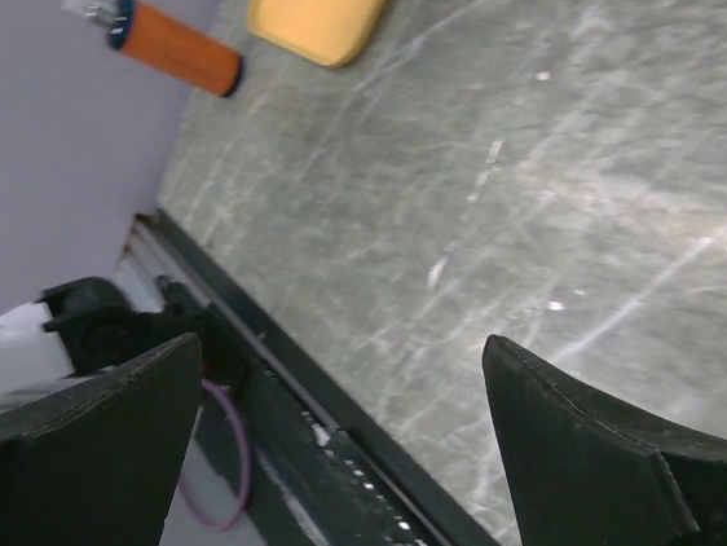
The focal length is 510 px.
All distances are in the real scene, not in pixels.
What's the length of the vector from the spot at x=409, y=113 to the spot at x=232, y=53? Best guess: 29.5 cm.
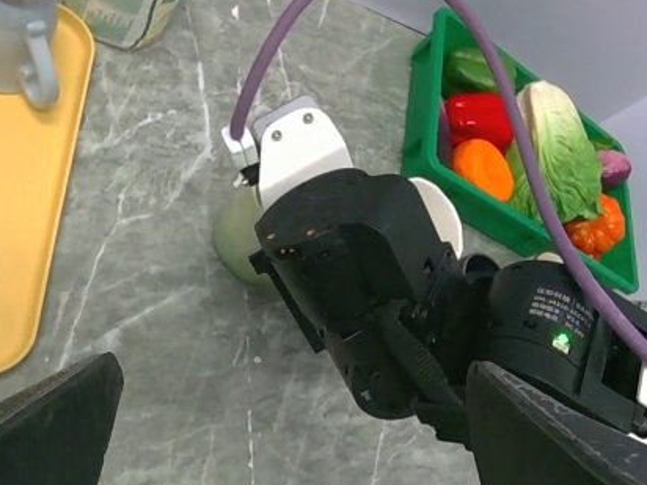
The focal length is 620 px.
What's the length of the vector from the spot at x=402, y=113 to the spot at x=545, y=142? Best guess: 16.6 cm.
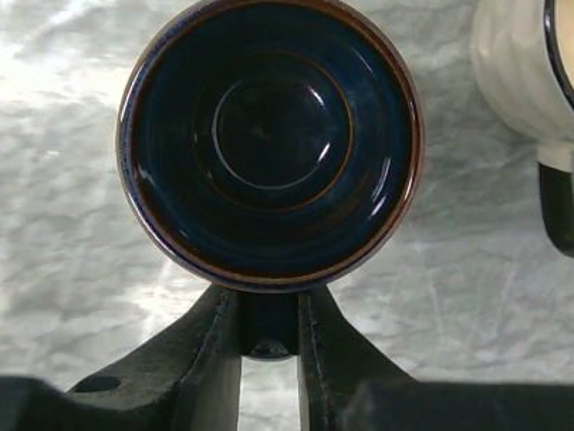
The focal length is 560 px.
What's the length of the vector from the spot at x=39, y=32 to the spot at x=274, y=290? Best guess: 18.1 cm.
